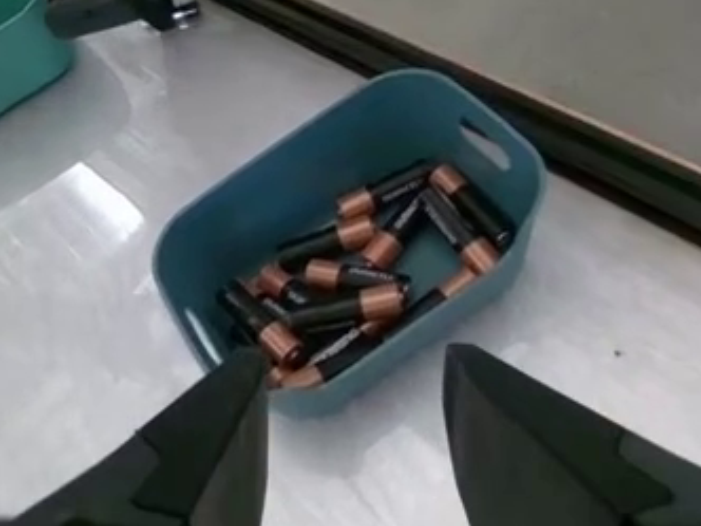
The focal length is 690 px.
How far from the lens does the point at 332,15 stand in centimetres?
42.4

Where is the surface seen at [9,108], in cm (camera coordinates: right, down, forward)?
(-24.8, -11.2, 47.3)

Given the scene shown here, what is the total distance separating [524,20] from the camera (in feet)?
5.25

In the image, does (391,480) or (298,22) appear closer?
(391,480)

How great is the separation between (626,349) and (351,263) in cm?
12.4

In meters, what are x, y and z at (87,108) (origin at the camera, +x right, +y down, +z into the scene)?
(-0.181, -0.106, 0.455)

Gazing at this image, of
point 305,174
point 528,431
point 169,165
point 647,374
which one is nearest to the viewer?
point 528,431

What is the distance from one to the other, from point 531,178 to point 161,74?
0.28m

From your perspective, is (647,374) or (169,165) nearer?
(647,374)

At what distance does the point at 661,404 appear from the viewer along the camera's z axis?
274 mm

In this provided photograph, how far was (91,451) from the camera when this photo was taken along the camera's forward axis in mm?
320

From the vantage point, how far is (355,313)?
29.8 cm

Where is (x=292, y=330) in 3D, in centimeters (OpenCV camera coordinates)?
(-2.7, 3.0, 30.3)

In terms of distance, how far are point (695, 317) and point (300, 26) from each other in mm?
281

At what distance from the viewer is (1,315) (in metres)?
0.38

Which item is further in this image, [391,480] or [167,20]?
[167,20]

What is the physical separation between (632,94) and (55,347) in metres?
1.35

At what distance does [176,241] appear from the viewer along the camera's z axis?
0.978ft

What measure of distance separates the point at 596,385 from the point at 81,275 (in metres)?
0.27

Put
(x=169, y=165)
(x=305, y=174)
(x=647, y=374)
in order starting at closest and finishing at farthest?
(x=647, y=374) → (x=305, y=174) → (x=169, y=165)

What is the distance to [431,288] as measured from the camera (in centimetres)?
31.8

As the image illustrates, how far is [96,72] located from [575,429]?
0.47 m

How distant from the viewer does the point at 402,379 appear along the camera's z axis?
0.30m
